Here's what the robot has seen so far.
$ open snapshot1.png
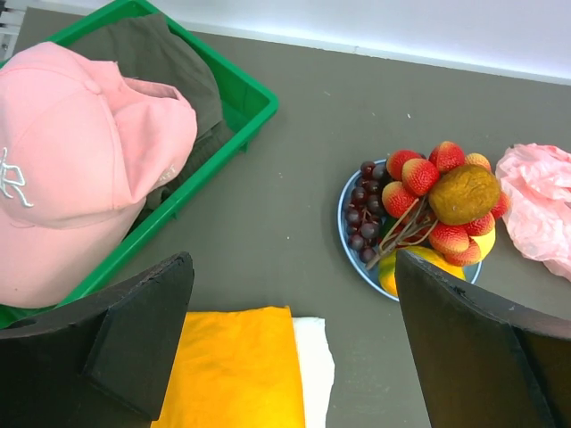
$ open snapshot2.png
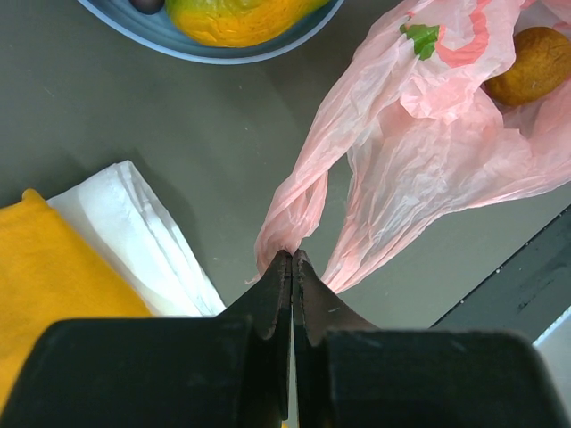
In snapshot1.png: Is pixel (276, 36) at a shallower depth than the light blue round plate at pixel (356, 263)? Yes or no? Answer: No.
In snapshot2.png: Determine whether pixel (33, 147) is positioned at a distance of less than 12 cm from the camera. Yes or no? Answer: No.
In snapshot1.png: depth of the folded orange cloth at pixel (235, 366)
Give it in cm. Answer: 32.0
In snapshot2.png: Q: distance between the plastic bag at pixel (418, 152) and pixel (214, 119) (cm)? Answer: 13.3
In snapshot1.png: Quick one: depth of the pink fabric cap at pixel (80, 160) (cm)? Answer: 28.2
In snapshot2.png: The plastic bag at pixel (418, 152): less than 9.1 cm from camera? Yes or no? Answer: No.
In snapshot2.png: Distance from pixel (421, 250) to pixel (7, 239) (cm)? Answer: 30.1
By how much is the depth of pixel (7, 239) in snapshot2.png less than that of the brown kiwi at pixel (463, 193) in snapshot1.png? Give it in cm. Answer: 16.3
